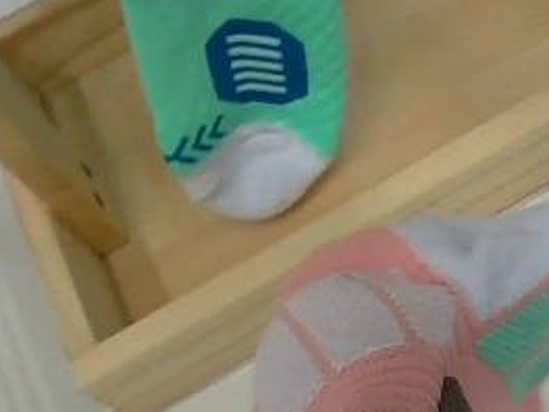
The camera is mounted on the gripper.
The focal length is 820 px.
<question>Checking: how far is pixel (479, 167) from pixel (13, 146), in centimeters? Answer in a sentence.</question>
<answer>As the crow flies, pixel (479, 167) to pixel (13, 146) is 19.7 cm.</answer>
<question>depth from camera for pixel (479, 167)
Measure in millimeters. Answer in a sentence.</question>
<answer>Looking through the camera, pixel (479, 167) is about 344 mm away.</answer>
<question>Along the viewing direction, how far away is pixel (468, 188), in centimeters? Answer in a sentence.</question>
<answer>Pixel (468, 188) is at a depth of 35.2 cm.</answer>
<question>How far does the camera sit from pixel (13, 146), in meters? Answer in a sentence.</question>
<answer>The depth of pixel (13, 146) is 0.369 m.</answer>
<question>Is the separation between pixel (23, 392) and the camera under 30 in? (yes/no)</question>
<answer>Yes</answer>
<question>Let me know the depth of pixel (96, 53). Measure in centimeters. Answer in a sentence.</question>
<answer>The estimated depth of pixel (96, 53) from the camera is 50.6 cm.</answer>
